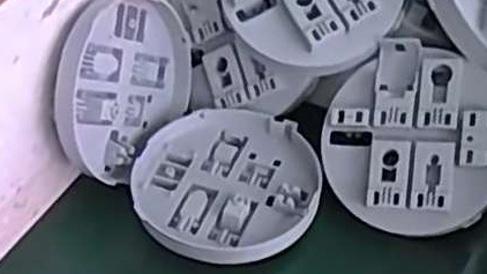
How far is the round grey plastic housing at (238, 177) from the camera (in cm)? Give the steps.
Edges: (129, 185), (323, 185)
Actual size ≈ 11.1 cm
Size in the image = 323 - 129 = 194 px
Focal length ≈ 770 px
Distance from the camera = focal length * actual size / size in the image = 770 * 11.1 / 194 = 44.1 cm
